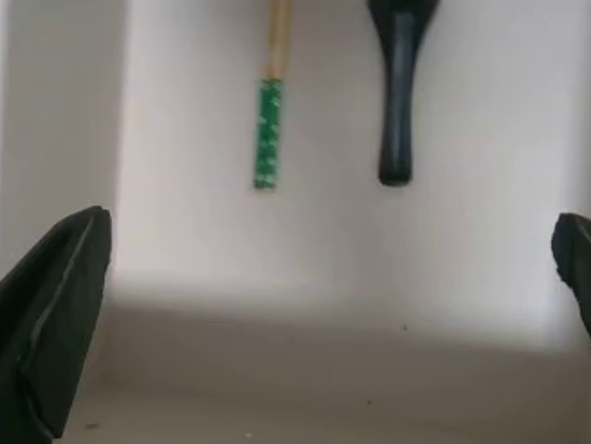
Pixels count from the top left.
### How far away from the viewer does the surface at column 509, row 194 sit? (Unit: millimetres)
376 millimetres

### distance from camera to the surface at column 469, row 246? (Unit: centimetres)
38.0 centimetres

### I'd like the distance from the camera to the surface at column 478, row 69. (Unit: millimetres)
375 millimetres

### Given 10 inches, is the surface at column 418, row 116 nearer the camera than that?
no

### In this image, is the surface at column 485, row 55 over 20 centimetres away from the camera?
yes

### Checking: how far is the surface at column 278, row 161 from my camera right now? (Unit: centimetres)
39.0 centimetres

